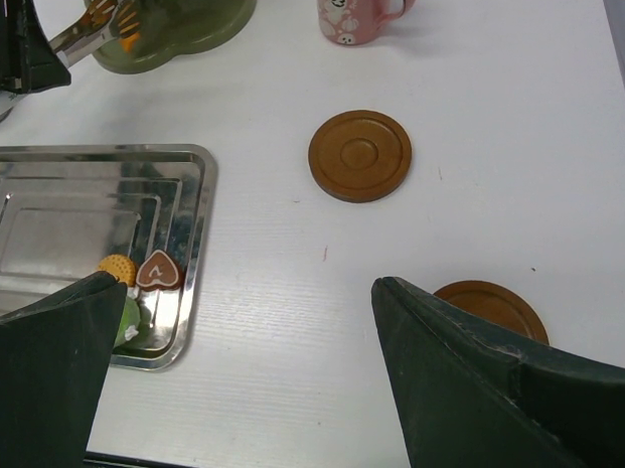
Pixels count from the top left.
Must the brown heart sweet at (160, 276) travel right to line up horizontally with the gripper, which stays where it is?
Yes.
Is the brown coaster at (361, 141) found to the left or right of the brown heart sweet in this wrist-cam image?
Right.
In the image, to move the brown coaster at (361, 141) to the brown heart sweet, is the direction down or up?
Down.
